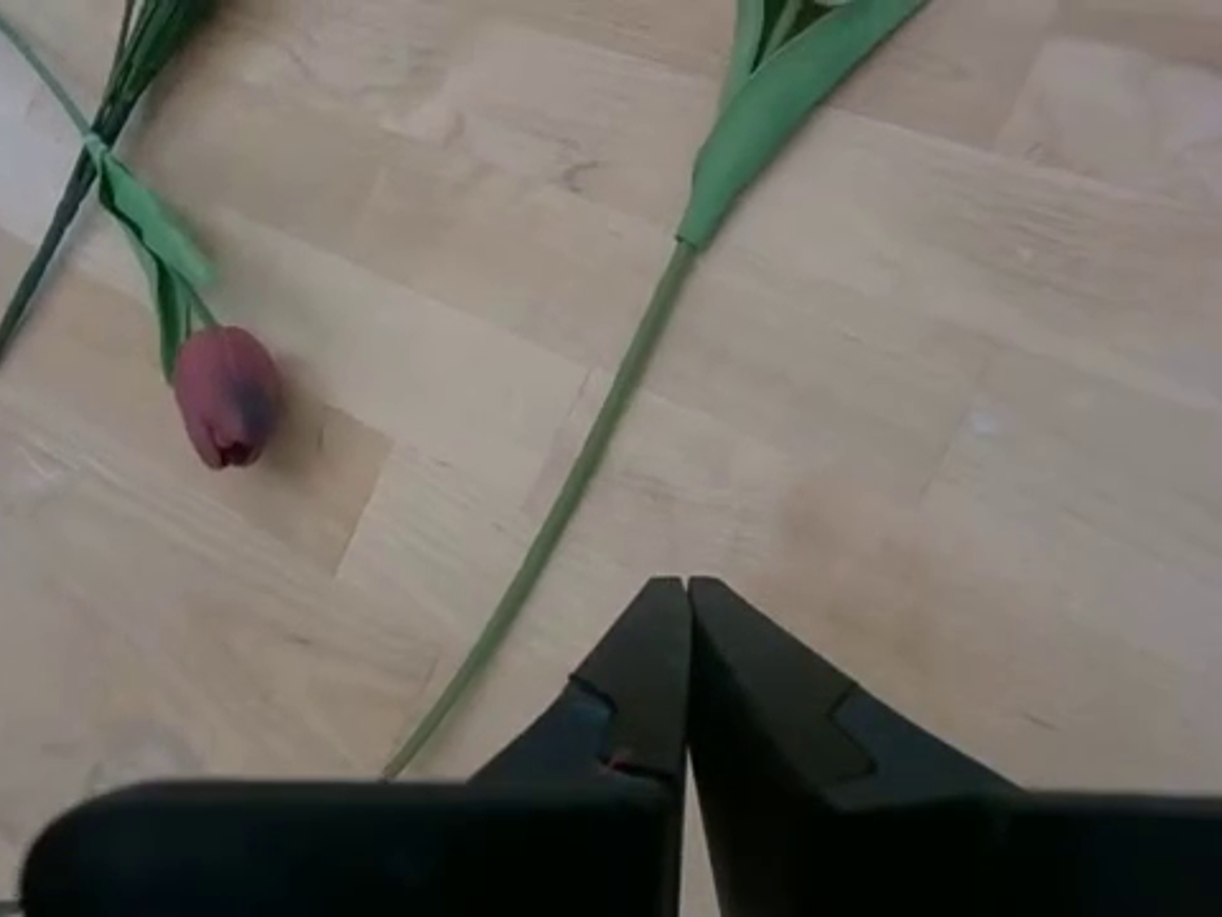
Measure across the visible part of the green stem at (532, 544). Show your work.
Actual size ≈ 16.9 cm
Opposite edges: (414, 757), (696, 253)
Size in the image = √((696 − 414)² + (757 − 253)²) = 578 px
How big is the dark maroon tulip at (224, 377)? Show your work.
Actual size ≈ 4.4 cm
Opposite edges: (210, 330), (251, 462)
Size in the image = √((251 − 210)² + (462 − 330)²) = 138 px
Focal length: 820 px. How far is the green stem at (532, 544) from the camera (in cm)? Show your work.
Depth = focal length × actual size ÷ size in the image = 820 × 16.9 ÷ 578 = 24.0 cm
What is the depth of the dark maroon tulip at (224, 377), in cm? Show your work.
Depth = focal length × actual size ÷ size in the image = 820 × 4.4 ÷ 138 = 26.1 cm
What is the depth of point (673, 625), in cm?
8.7
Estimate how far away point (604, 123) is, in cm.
25.4
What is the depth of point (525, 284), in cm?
25.5
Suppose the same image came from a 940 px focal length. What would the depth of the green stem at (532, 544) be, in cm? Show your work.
Depth = focal length × actual size ÷ size in the image = 940 × 16.9 ÷ 578 = 27.5 cm
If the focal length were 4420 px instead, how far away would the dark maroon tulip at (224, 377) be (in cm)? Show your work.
Depth = focal length × actual size ÷ size in the image = 4420 × 4.4 ÷ 138 = 140.9 cm
